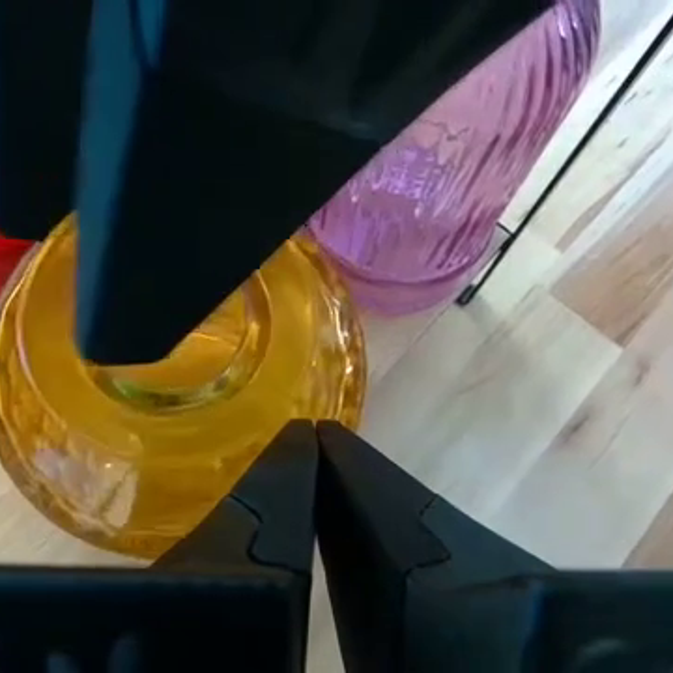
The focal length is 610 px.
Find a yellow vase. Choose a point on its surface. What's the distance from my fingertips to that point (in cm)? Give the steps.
Where the fingertips would meet: at (319, 447), depth ~ 11.0 cm
Yellow vase: at (129, 442), depth ~ 10.2 cm
Ahead = object depth - fingertip depth = 10.2 - 11.0 = -0.8 cm
Right of the fingertips ~ -3.3 cm
Down from the fingertips ~ -0.2 cm
Total distance = sqrt(ahead**2 + right**2 + down**2) = sqrt((-0.8)**2 + (-3.3)**2 + (-0.2)**2) = 3.4 cm
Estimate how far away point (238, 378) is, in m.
0.108
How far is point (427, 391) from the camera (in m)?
0.241
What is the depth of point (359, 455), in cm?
8.8
